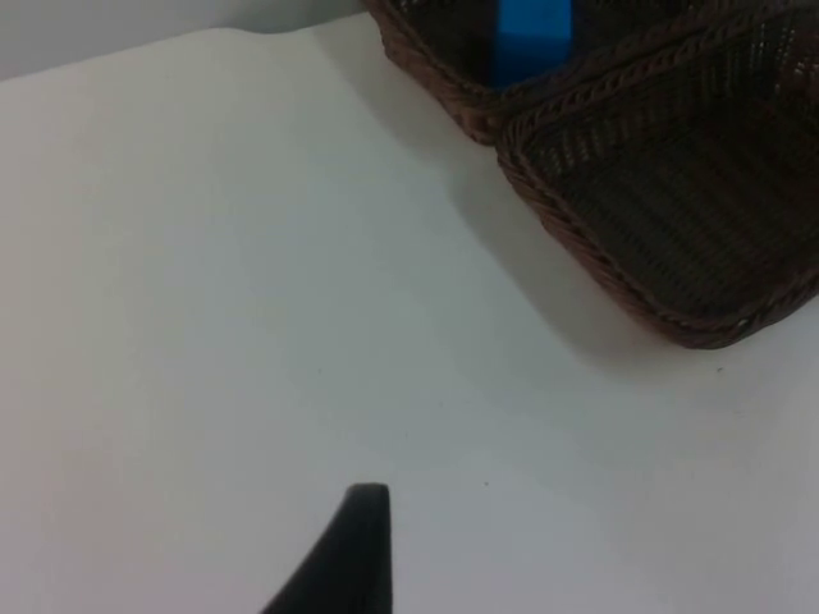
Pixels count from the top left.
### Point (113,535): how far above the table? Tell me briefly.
Its height is 0.000 meters.

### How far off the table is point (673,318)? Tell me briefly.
It's 0.065 meters up.

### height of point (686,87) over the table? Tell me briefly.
It's 0.041 meters up.

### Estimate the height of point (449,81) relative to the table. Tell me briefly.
It's 0.070 meters up.

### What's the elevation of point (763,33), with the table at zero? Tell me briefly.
Its height is 0.055 meters.

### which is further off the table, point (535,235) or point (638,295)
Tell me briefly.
It's point (638,295).

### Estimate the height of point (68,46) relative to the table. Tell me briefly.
It's 0.016 meters up.

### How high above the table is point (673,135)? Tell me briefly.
It's 0.015 meters up.

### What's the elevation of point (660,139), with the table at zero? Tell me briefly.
Its height is 0.017 meters.

